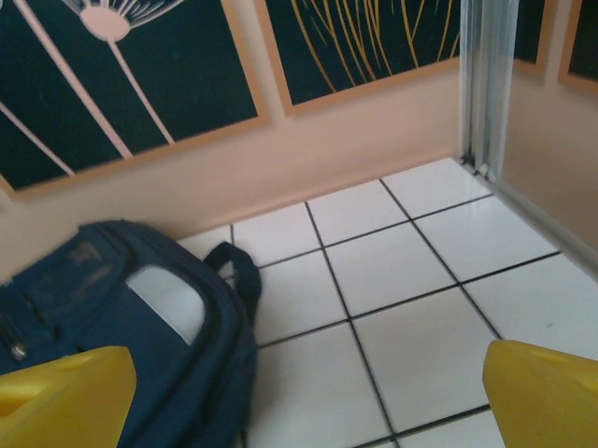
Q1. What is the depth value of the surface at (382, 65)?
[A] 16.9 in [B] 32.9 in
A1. A

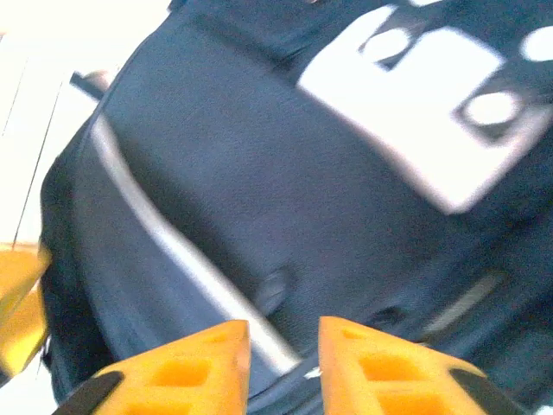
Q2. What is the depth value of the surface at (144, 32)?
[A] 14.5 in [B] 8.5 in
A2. A

